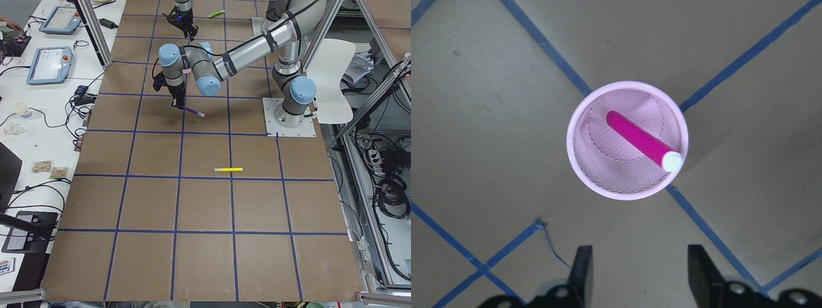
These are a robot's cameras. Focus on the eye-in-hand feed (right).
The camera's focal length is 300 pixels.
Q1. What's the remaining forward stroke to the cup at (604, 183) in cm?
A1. 8.9 cm.

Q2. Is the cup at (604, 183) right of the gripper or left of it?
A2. Left.

